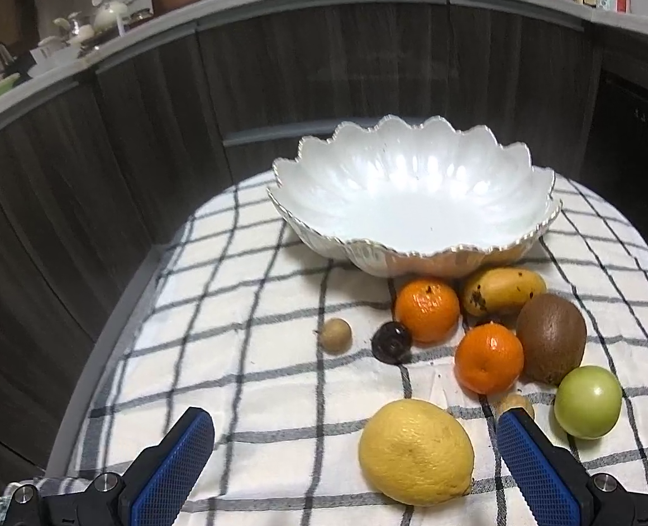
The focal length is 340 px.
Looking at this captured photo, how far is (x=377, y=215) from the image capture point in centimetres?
37.4

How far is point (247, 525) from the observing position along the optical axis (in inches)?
6.07

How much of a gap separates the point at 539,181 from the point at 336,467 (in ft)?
1.072

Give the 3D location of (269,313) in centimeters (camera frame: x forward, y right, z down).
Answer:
(28.7, -4.6, 4.2)

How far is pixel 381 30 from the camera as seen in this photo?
0.665 metres

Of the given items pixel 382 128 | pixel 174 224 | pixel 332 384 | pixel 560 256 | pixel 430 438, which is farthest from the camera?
pixel 174 224

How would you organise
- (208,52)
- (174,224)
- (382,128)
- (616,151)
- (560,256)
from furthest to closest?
(174,224)
(208,52)
(616,151)
(382,128)
(560,256)

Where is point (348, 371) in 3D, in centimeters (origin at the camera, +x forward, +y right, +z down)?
(23.4, 1.7, 7.6)

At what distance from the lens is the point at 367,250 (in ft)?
0.774

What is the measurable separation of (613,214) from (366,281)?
36.7 centimetres

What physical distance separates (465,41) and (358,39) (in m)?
0.248

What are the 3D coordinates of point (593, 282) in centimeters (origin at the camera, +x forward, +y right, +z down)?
(26.3, 26.4, 1.0)

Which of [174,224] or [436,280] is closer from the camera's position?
[436,280]

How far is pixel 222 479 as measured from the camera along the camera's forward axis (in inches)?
7.04

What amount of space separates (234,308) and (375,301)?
0.124 m

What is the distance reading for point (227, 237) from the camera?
39.0cm

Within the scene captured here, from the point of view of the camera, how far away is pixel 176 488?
0.072m

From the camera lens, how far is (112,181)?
93.2cm

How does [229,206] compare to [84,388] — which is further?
[84,388]

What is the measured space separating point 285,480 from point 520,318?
7.44 inches

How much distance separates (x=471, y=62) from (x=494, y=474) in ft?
2.769

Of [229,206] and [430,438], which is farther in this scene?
[229,206]

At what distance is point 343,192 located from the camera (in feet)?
1.334
